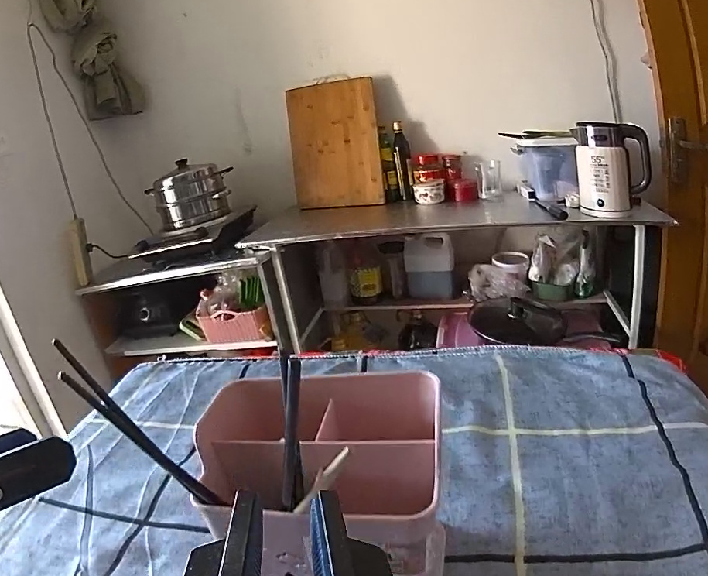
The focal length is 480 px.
Length of the straight line joining point (90, 145) and point (205, 437)?
Options: 8.01 m | 1.66 m | 0.76 m | 3.65 m
Answer:
1.66 m
I'd like the distance from the camera to point (22, 121).
Options: 0.75 m | 1.24 m
Answer:
1.24 m
Camera distance of point (205, 437)?
Options: 0.19 m | 0.13 m | 0.28 m | 0.08 m
Answer:
0.28 m
